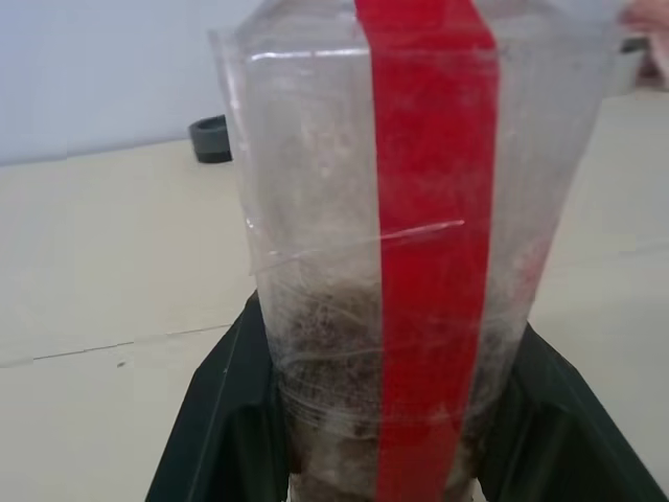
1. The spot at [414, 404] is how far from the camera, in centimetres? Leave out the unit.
6.0
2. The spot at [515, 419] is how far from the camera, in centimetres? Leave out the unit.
6.2
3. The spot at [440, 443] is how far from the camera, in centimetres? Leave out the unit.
6.2
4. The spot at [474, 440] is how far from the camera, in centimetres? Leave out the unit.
6.5
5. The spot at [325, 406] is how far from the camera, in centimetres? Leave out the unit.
6.1
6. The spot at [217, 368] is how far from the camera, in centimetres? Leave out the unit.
6.3
